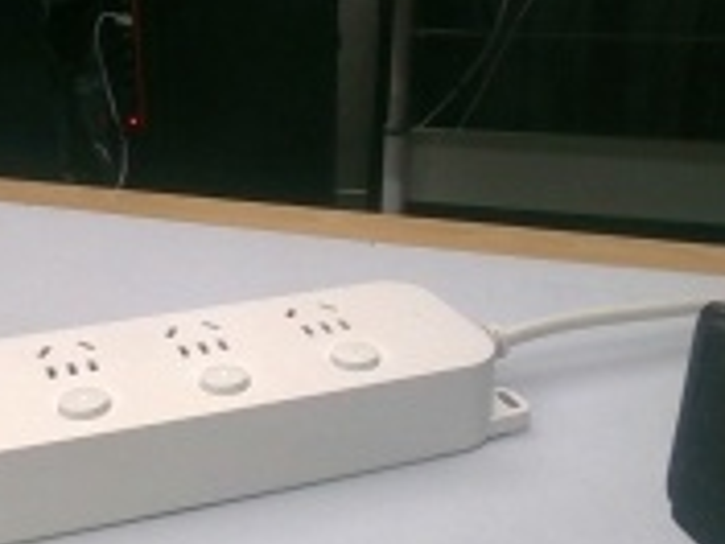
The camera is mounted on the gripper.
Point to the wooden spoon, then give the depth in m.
not in frame
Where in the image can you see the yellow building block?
not visible
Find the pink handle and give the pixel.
not visible
